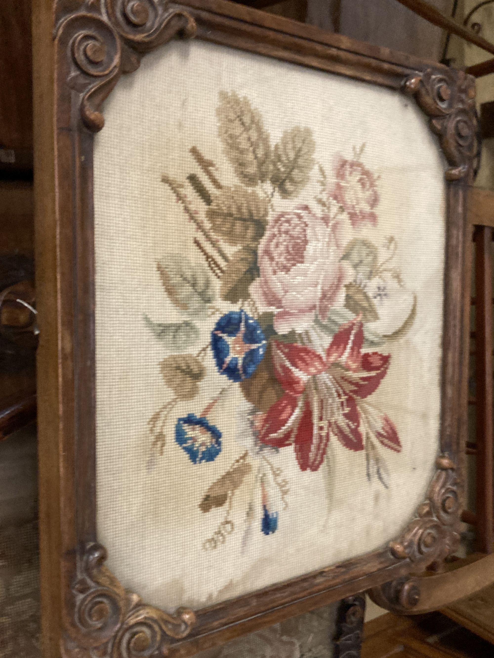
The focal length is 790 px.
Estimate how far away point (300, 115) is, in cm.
72.2
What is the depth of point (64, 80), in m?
0.609
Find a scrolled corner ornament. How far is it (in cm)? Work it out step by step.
Position in the image: (450, 117)
Edge pixels: (431, 68), (471, 181)
Size in the image = sqrt((471 - 431)^2 + (181 - 68)^2) = 120 px
True size ≈ 12.6 cm
Depth = focal length * true size / size in the image = 790 * 12.6 / 120 = 83.0 cm
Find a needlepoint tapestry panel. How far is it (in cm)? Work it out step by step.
Position in the image: (260, 321)
Edge pixels: (248, 589), (276, 60)
Size in the image = sqrt((276 - 248)^2 + (589 - 60)^2) = 530 px
True size ≈ 47.4 cm
Depth = focal length * true size / size in the image = 790 * 47.4 / 530 = 70.7 cm
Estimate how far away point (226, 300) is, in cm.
69.0
